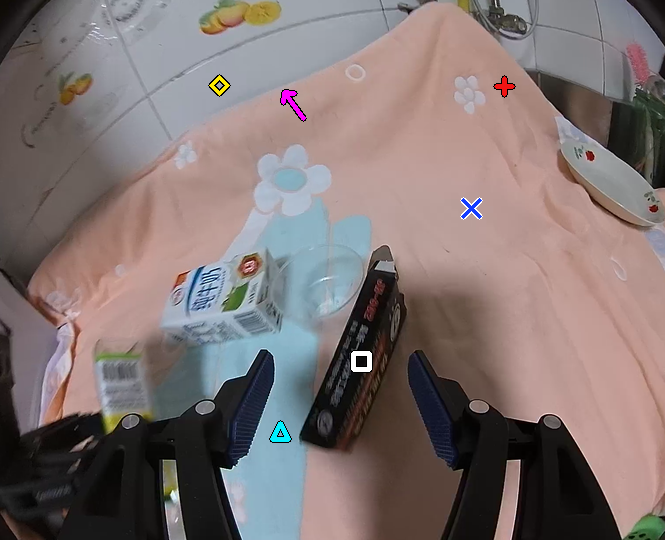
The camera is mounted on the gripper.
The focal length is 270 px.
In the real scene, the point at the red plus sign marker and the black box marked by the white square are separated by thirty-four centimetres, point to point.
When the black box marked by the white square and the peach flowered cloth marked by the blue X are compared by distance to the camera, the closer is the black box.
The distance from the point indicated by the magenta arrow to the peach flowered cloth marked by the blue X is twenty-six centimetres.
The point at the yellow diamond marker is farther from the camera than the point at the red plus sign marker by four centimetres.
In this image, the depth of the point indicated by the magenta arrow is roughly twenty-eight centimetres.
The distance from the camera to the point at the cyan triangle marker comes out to sixteen centimetres.
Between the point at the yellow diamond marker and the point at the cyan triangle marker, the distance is thirty-eight centimetres.
